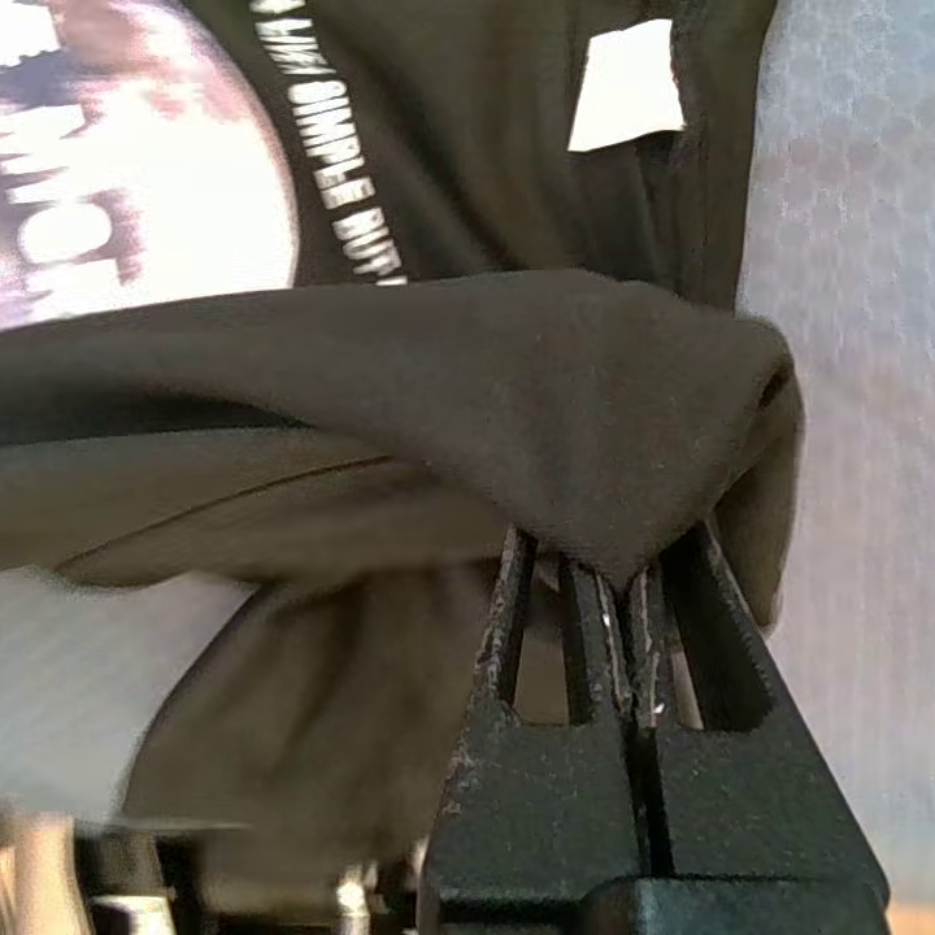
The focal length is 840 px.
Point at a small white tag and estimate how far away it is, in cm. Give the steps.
Pixel: (626, 83)
Endpoints: (580, 90), (674, 78)
Size in pixels = √((674 − 580)² + (90 − 78)²) = 95 px
True size ≈ 2.1 cm
Distance from the camera = focal length × true size / size in pixels = 840 × 2.1 / 95 = 18.6 cm
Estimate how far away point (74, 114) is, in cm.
21.0
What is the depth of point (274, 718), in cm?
22.6
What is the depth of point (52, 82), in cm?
20.9
